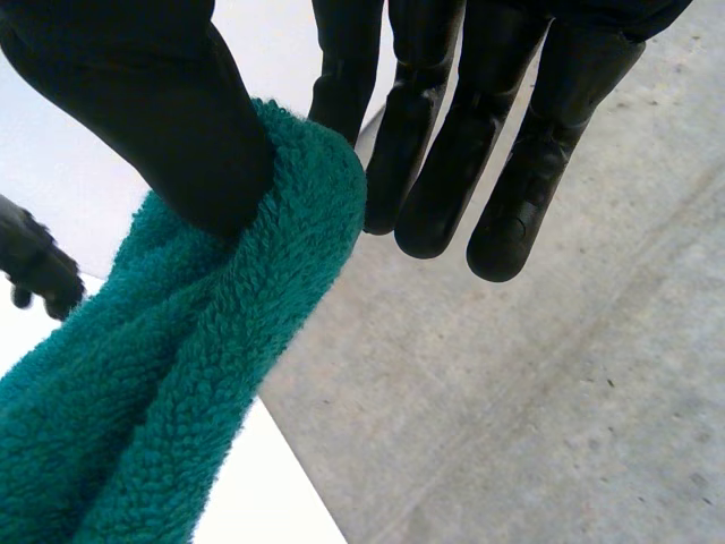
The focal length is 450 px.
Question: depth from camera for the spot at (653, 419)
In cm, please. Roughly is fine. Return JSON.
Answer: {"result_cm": 53}

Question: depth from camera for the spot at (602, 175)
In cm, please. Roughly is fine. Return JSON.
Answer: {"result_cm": 67}

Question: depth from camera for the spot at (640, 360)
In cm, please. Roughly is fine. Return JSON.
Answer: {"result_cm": 56}

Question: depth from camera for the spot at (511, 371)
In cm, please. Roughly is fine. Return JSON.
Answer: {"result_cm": 63}

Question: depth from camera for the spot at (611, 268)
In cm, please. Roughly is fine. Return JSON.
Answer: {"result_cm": 62}

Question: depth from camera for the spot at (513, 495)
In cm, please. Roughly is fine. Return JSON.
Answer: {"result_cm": 58}

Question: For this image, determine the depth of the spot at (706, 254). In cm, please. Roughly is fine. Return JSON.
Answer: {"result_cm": 56}

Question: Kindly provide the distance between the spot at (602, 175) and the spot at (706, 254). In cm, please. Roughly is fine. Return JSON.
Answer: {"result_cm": 18}

